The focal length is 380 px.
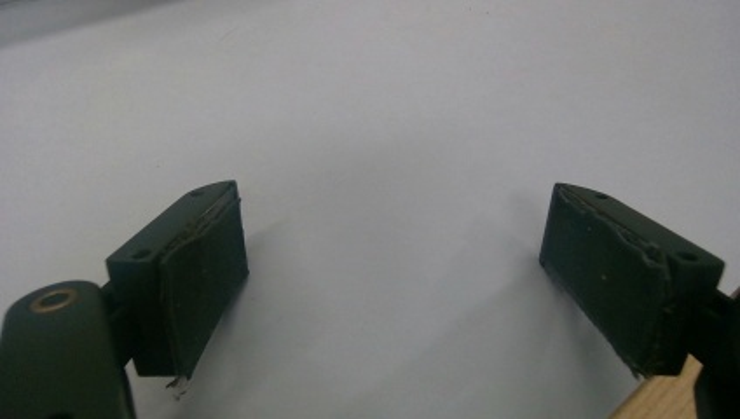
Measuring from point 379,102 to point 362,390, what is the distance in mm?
97

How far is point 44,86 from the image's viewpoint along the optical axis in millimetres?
140

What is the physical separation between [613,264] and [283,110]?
0.111 m

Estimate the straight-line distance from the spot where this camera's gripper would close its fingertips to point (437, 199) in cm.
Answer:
1.2

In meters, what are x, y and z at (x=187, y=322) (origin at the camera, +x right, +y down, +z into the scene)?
(-0.031, 0.019, 0.064)

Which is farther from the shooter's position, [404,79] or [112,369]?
[404,79]

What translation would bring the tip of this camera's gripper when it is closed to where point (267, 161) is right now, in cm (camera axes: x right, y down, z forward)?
(-4.3, -1.8, 1.1)

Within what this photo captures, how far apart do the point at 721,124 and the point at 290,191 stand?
0.157m

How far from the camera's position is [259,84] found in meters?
0.143

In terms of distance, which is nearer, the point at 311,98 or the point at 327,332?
the point at 327,332

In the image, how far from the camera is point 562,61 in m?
0.157

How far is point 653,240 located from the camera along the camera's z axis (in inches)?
2.44

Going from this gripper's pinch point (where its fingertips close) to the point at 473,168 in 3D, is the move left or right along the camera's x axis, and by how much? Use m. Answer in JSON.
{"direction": "right", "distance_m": 0.024}

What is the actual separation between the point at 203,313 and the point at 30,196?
0.282ft

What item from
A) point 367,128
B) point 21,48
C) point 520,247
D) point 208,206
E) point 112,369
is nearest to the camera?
point 112,369

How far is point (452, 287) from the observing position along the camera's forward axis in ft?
0.327

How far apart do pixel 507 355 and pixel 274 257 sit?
0.064 meters

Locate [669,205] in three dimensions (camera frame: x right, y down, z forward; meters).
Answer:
(0.093, -0.001, 0.117)

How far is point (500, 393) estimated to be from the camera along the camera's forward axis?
3.36 inches

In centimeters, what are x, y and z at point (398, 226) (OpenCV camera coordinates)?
(0.8, 0.5, 11.0)

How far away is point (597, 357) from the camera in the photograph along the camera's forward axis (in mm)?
91

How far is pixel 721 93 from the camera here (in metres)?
0.149

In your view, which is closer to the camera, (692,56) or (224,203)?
(224,203)

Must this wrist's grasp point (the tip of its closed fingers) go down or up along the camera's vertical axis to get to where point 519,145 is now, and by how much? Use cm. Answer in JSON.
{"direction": "up", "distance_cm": 2.4}

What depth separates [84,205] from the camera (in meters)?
0.111

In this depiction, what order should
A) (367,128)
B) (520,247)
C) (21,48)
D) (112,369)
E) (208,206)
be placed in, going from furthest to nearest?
(21,48) > (367,128) > (520,247) > (208,206) > (112,369)

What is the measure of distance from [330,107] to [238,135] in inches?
1.34
